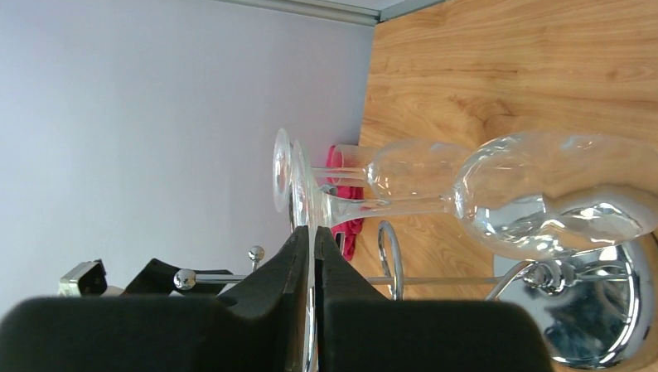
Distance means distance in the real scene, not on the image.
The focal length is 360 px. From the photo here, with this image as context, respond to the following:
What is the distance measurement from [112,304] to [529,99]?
393 mm

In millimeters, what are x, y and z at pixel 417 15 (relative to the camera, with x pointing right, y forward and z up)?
(143, 575, 277)

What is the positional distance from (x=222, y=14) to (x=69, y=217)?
1.822 ft

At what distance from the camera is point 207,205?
845 millimetres

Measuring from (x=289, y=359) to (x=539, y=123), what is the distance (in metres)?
0.349

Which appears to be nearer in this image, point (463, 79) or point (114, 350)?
point (114, 350)

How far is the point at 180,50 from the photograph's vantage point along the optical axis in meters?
0.733

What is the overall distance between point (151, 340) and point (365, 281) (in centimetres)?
6.2

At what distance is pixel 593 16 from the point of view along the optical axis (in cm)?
28.5

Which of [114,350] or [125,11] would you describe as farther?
[125,11]

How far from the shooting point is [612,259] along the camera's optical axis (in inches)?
9.61

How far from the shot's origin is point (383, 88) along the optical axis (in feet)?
2.288

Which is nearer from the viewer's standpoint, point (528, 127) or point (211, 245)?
point (528, 127)

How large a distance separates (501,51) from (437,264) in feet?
0.906

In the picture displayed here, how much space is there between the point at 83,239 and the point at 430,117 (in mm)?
793

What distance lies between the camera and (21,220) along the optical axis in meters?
0.760

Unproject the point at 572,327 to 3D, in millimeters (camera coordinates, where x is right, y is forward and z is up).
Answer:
(186, 271, -109)

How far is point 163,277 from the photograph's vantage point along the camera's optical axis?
472mm

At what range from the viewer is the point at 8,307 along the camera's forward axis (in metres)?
0.811

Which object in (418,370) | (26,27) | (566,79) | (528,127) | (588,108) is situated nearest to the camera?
(418,370)

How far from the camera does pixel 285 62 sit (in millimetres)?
788

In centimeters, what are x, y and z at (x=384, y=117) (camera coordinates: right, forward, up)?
(10.7, 69.2, 13.3)

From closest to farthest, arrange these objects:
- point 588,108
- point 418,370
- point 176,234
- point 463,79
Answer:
point 418,370 → point 588,108 → point 463,79 → point 176,234
